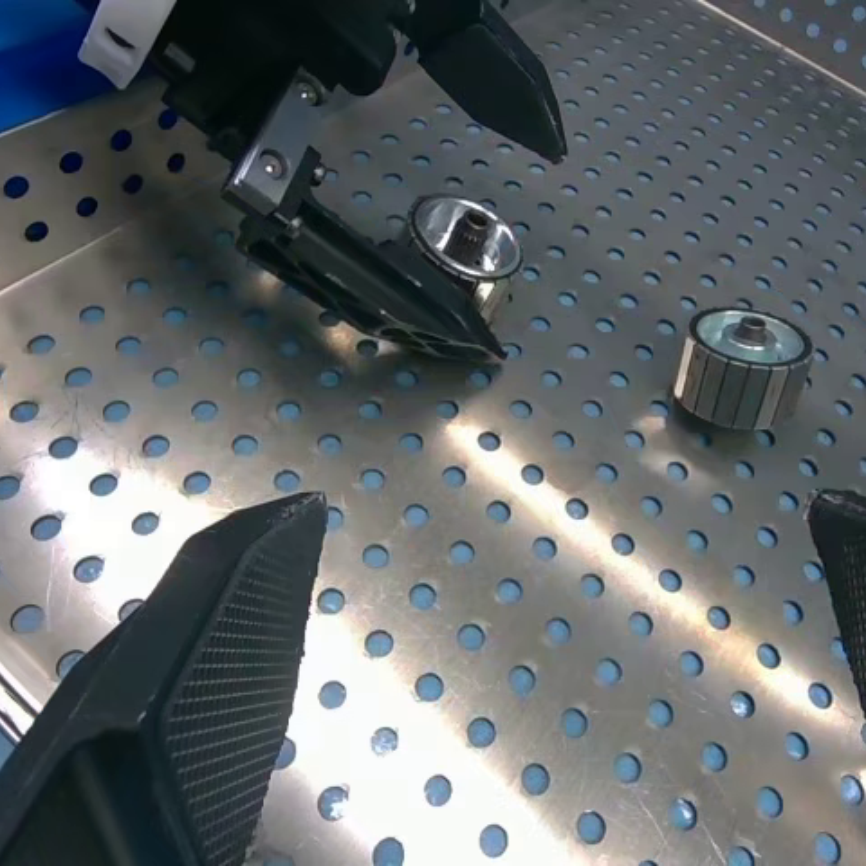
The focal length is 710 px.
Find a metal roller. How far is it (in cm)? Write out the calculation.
Location: (744, 365)
Endpoints: (682, 354), (803, 384)
Size in pixels = sqrt((803 - 682)^2 + (384 - 354)^2) = 125 px
Real size: about 3.6 cm
Depth = focal length * real size / size in pixels = 710 * 3.6 / 125 = 20.4 cm
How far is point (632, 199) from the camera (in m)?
0.290
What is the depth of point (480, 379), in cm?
22.5
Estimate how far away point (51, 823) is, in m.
0.054
